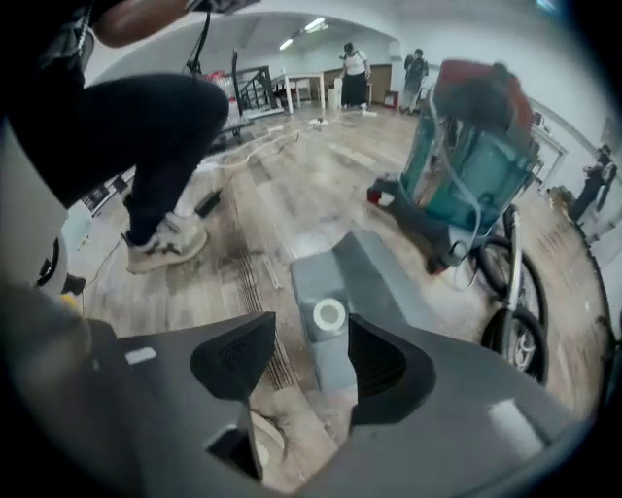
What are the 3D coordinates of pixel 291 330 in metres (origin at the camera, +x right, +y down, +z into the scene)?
(-0.039, 0.166, 0.251)

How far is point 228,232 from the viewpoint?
0.416 m

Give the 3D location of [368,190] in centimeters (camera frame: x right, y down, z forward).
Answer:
(18.9, -17.2, 44.9)

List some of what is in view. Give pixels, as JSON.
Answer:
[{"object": "shoe", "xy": [160, 242]}, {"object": "dust bag", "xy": [342, 265]}]

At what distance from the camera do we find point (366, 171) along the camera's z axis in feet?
1.970

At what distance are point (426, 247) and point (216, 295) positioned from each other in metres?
0.551

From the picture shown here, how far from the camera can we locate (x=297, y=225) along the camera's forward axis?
415 mm

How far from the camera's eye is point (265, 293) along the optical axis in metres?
0.296

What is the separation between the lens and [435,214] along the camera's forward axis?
292mm

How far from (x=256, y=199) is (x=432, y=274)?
599mm

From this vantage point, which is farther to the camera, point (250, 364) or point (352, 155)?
point (352, 155)

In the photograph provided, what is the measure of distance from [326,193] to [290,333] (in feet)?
1.453

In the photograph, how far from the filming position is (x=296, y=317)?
26.4cm

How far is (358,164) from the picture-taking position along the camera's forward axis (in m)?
0.645

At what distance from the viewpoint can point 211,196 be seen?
19.22 inches

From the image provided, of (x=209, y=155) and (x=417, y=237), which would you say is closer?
(x=417, y=237)

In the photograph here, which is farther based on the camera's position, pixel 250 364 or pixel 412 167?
pixel 412 167

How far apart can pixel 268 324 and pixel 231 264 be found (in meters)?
0.321
